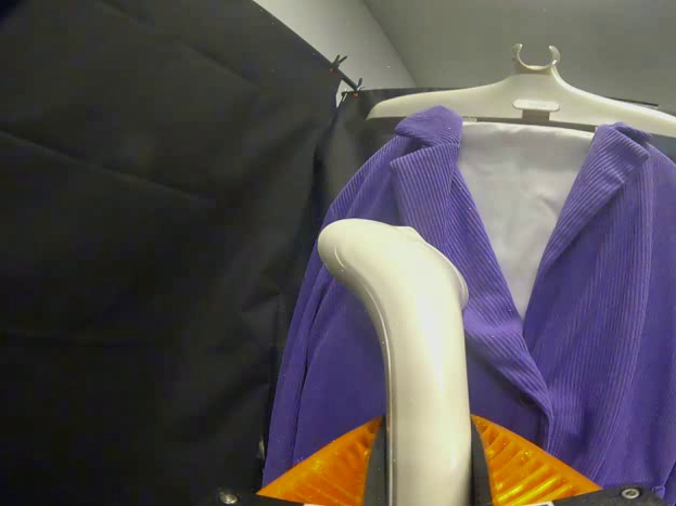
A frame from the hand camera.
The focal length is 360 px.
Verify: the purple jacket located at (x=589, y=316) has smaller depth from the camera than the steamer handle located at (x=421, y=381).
No

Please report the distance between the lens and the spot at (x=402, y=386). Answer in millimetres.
Around 115 mm

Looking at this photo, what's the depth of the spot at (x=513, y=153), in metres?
Around 0.282 m

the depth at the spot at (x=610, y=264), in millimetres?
Around 201 mm

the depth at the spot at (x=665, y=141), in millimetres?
Around 233 mm

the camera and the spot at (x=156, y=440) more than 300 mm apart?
Yes

